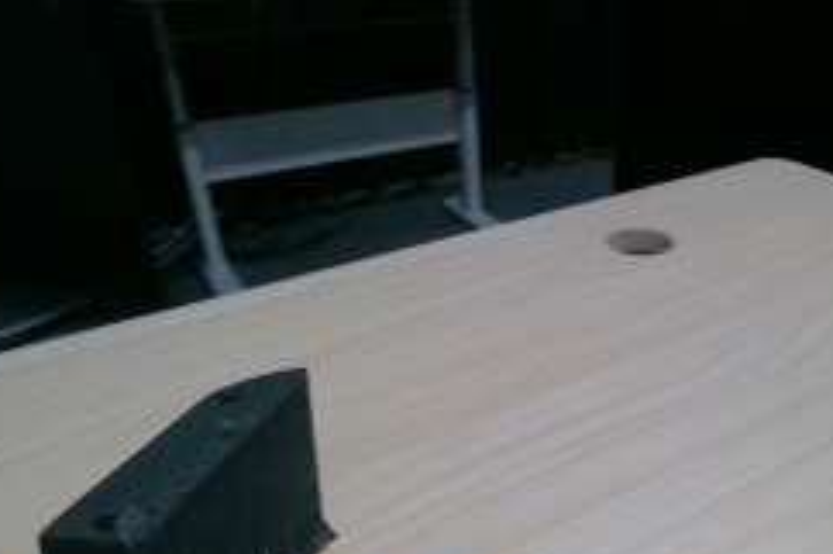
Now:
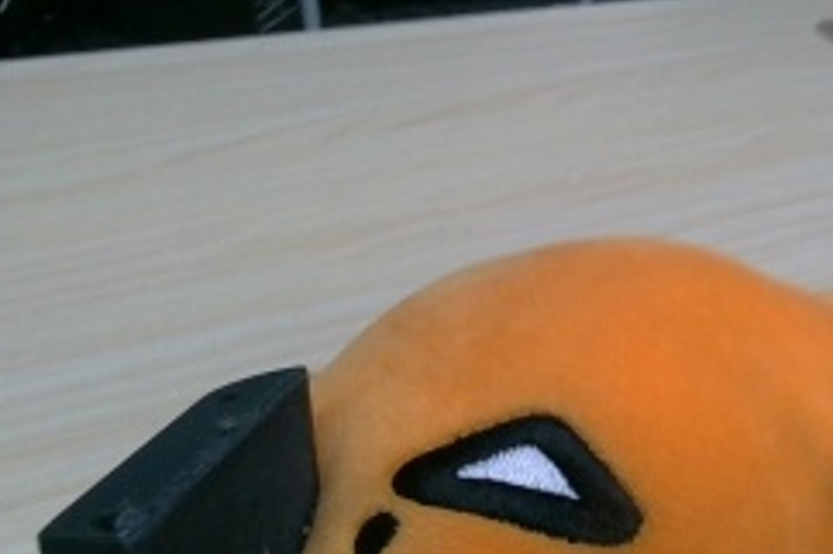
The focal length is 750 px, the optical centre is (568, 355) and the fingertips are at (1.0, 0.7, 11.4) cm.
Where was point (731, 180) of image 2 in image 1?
[509, 413]
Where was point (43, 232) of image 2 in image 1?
out of view
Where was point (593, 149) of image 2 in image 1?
[388, 400]
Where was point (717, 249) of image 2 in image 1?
[481, 490]
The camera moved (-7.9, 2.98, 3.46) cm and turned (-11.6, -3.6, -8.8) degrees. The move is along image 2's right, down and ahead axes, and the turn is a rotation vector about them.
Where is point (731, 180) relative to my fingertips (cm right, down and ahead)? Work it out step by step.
Same point in image 1: (509, 413)
Lens distortion: small
With the camera's turn undone = (509, 413) rotated by (11.6, 3.6, 8.8) degrees = (560, 255)
Disparity in x = 560 - 731 = -171 px
Pixels from centre = 560 - 568 = -8 px
Depth = (focal length · move right - pixels from centre · move ahead) / disparity = (750 · (-7.9) - (-8) · 3.46) / (-171) = (-5925 - (-27.68)) / (-171) = -5897.32 / (-171) = 34.5 cm
Right of the camera = (x - centre x) · depth / focal length = (731 - 568) · 34.5 / 750 = 7.5 cm
Down from the camera = (y - centre y) · depth / focal length = (180 - 355) · 34.5 / 750 = -8.1 cm
From the fingertips = (right, down, depth) - fingertips = (7.5, -8.1, 34.5) - (1.0, 0.7, 11.4) = (6.5, -8.8, 23.1) cm
If I closed now, would that point be between the fingertips? no
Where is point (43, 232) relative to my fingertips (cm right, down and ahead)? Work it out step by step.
Same point in image 1: out of view, so can't triangulate
Depth ≈ 27.0 cm
Right of the camera ≈ -19.1 cm
Down from the camera ≈ -4.5 cm
From the fingertips = (right, down, depth) - fingertips = (-19.1, -4.5, 27.0) - (1.0, 0.7, 11.4) = (-20.1, -5.2, 15.6) cm
If I closed now, would that point be between the fingertips? no
